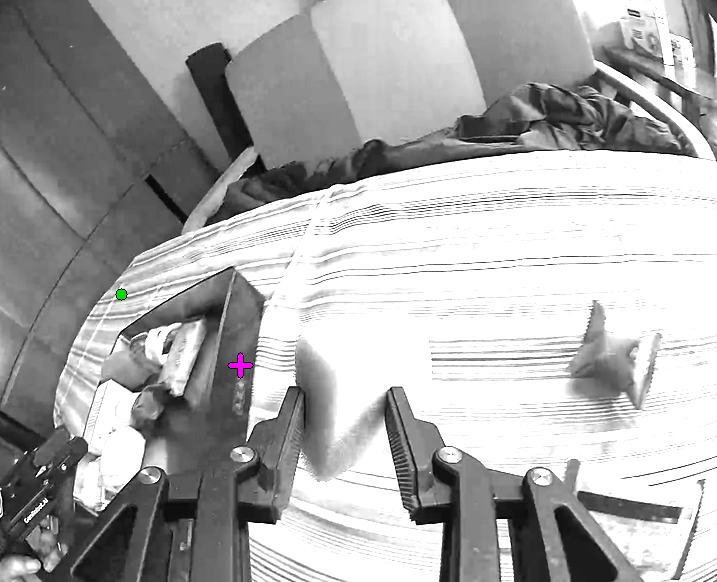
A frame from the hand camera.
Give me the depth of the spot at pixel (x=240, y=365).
about 10.3 in
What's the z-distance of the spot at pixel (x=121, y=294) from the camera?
about 26.4 in
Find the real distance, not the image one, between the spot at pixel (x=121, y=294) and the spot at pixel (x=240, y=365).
about 26.6 in
